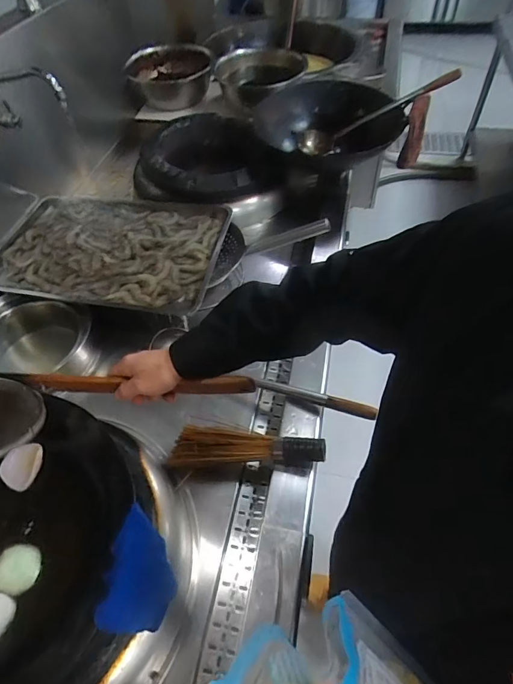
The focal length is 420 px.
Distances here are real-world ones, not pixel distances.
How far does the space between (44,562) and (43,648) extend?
107mm

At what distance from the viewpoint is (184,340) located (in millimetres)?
569

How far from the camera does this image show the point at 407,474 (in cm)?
52.4

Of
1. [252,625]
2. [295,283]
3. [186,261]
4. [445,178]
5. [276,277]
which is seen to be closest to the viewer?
[295,283]

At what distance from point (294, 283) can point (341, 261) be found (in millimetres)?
60

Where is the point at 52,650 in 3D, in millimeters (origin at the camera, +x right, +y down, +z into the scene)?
(-273, 413, 562)

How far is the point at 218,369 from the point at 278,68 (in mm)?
1559

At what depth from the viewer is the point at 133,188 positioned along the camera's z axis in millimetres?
1492

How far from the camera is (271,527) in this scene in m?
0.719

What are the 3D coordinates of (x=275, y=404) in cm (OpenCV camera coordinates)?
(4.1, 13.6, 91.8)

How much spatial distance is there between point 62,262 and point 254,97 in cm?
89.4

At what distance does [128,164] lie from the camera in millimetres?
1469

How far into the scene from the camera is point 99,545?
2.085 feet

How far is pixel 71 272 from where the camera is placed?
1024 millimetres

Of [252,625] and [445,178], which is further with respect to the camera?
[445,178]

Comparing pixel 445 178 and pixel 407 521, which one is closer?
pixel 407 521

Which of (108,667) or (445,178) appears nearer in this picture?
(108,667)

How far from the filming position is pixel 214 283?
3.532 ft

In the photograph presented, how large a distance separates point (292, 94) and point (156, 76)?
2.494 feet

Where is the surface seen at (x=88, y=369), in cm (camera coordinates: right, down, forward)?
(-40.6, 6.8, 101.8)

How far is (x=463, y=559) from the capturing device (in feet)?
1.584

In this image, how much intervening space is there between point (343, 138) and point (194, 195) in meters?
0.504

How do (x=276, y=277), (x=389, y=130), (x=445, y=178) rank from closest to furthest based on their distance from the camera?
(x=276, y=277)
(x=389, y=130)
(x=445, y=178)
